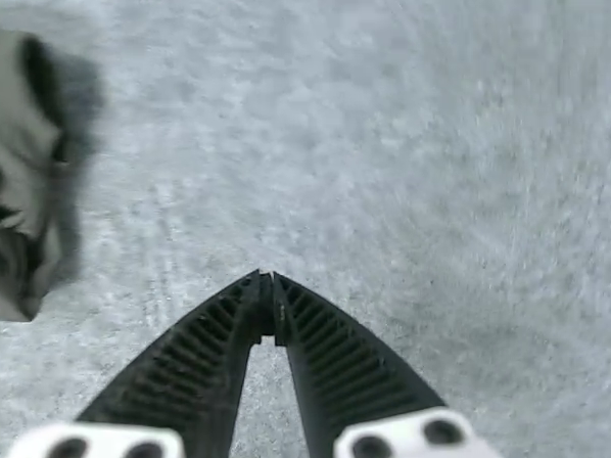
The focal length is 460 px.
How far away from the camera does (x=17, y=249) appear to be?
0.660 feet

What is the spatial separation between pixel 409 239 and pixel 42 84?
178mm

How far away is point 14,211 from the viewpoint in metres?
0.202

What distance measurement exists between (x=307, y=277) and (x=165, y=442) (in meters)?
0.156

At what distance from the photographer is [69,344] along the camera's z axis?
23.3 cm

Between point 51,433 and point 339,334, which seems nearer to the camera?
point 51,433

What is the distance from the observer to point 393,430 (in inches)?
3.02

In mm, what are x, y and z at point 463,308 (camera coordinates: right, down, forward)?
(79, 40, 235)

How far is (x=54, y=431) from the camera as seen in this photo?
0.076m

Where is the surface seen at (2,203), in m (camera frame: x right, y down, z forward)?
(-0.131, -0.011, 0.200)

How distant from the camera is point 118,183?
21.2cm

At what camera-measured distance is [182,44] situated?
0.197 meters

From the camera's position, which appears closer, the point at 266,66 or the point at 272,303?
the point at 272,303

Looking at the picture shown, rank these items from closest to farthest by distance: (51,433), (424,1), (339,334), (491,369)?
(51,433) < (339,334) < (424,1) < (491,369)

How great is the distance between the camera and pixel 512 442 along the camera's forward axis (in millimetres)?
255

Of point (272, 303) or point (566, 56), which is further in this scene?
point (566, 56)

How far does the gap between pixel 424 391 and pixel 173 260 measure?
0.525ft

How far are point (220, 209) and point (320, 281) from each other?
0.060 meters

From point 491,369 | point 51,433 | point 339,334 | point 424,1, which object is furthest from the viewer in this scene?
point 491,369

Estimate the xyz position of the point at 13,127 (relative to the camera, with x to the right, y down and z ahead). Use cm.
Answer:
(-12.4, -4.3, 19.6)

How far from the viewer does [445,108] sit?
207 millimetres

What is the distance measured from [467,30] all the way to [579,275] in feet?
0.428

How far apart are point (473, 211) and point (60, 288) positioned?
0.201m
